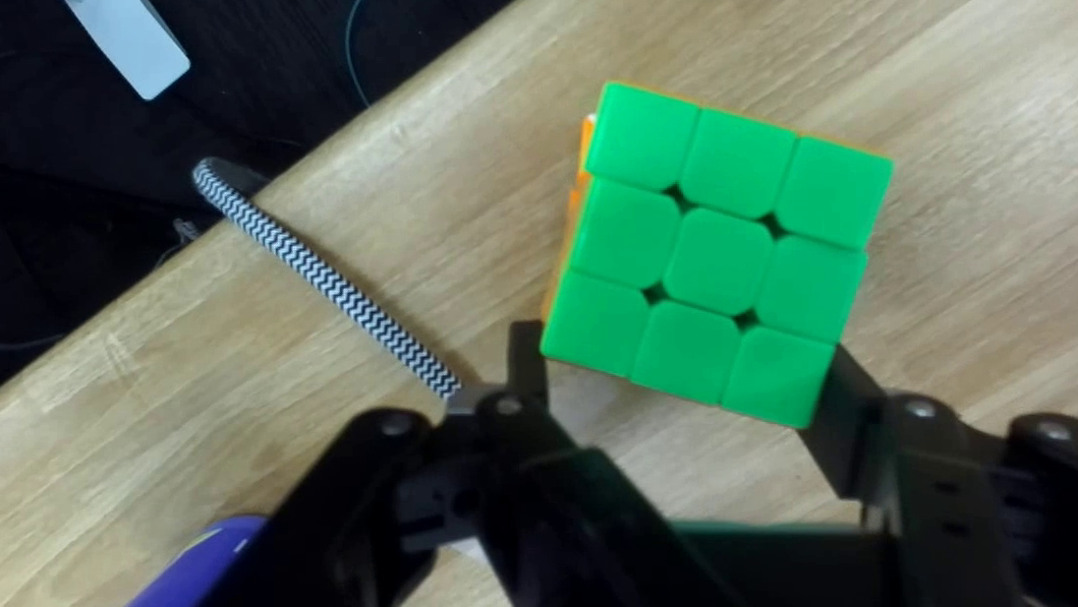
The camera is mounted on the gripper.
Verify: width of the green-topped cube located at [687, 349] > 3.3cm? nope
